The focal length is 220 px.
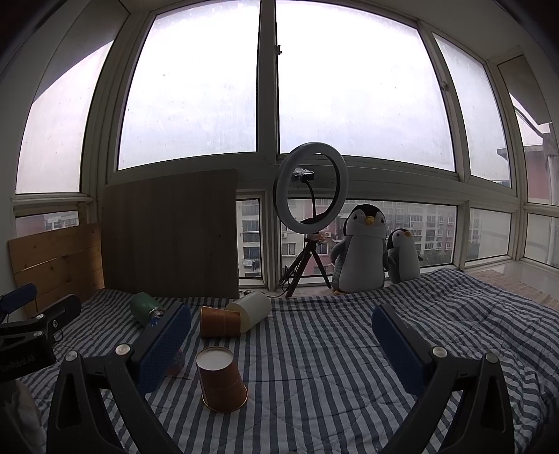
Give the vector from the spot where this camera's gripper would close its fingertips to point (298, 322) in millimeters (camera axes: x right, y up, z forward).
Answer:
(43, -160, 368)

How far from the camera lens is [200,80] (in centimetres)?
61.3

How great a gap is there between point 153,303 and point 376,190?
0.768m

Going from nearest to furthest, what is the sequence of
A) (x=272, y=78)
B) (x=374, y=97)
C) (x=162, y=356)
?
1. (x=162, y=356)
2. (x=272, y=78)
3. (x=374, y=97)

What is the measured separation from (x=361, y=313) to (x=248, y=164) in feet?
1.827

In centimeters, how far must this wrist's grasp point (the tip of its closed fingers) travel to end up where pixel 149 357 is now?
8.5

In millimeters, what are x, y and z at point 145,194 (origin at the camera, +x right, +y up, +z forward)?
(-457, 158, 613)

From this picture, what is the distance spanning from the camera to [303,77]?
25.54 inches

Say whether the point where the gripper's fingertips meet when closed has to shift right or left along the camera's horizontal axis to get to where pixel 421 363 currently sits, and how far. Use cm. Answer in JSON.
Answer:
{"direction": "right", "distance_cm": 5.1}

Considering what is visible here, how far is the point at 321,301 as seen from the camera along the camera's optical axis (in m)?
0.592

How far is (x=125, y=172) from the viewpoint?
25.06 inches

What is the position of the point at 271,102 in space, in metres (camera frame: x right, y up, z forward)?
(-0.029, 0.477, 0.630)

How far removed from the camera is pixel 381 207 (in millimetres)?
753

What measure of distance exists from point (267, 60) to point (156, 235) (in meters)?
0.749

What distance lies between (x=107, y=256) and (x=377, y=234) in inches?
37.98

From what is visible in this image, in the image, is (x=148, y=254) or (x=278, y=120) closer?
(x=148, y=254)

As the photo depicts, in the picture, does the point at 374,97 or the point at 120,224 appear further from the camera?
the point at 374,97

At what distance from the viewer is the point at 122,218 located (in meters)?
0.613

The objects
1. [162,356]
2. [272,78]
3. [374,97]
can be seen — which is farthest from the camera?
[374,97]

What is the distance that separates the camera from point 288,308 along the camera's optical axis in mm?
560

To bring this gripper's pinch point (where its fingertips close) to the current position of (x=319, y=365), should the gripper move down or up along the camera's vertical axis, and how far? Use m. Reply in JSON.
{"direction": "down", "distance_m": 0.187}

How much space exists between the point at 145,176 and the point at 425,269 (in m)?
1.194

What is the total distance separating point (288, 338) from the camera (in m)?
0.426

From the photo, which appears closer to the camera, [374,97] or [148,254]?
[148,254]

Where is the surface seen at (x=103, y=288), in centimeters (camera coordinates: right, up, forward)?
(-71.1, -18.9, 63.5)

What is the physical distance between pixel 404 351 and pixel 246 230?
0.708 m

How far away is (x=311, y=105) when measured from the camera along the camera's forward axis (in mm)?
678
